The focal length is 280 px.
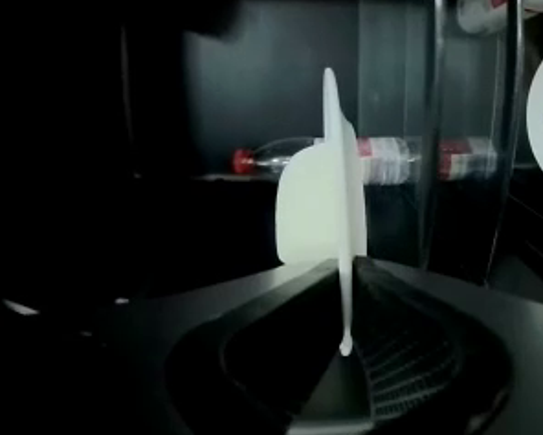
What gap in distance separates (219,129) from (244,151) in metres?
0.059

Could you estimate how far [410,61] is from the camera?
0.928ft

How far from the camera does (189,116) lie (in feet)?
1.244

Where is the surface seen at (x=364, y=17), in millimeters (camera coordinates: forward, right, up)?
(270, 107, 246)

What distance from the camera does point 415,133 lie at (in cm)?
31.9

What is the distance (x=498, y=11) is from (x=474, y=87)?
122 mm

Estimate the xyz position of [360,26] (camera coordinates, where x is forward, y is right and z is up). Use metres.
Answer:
(0.277, 0.103, 0.235)

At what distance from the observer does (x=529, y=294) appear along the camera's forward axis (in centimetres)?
15.8

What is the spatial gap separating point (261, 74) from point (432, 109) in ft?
0.963

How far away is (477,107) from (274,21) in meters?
0.307

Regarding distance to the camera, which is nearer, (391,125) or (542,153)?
(542,153)

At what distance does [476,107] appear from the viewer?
11.37 inches

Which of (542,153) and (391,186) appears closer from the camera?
(542,153)

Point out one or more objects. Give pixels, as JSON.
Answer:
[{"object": "plate", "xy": [307, 200]}]

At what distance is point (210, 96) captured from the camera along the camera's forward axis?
14.20 inches

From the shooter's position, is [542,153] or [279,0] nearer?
[542,153]

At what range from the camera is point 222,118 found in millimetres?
372

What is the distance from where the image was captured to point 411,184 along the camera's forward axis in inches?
12.94
